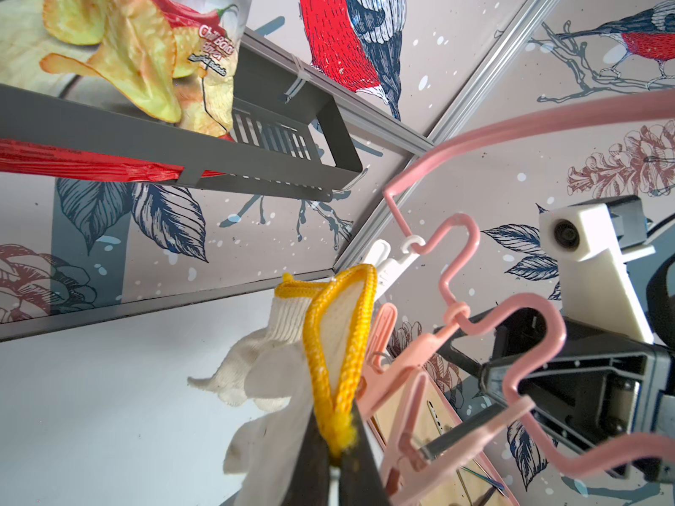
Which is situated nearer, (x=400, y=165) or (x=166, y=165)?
(x=166, y=165)

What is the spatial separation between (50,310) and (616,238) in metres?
0.64

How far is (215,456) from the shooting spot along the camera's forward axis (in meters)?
0.39

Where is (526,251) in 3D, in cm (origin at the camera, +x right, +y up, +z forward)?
(39.5, 0.4, 60.7)

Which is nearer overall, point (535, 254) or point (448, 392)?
point (535, 254)

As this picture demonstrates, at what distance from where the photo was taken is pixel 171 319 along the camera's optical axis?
487 mm

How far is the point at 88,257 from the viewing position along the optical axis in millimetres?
402

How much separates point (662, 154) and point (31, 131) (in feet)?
2.55

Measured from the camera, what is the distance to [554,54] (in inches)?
21.79

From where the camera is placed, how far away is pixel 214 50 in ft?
0.68

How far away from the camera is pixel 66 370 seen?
0.36 m

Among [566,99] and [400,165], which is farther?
[400,165]

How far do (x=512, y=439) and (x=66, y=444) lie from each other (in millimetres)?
798

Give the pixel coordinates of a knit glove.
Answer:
(271, 368)

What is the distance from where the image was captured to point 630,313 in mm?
179

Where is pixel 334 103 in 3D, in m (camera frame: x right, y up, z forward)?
(-0.004, 0.186, 0.375)

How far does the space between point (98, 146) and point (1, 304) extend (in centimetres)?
37.8

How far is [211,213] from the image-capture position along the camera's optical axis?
49.6 centimetres
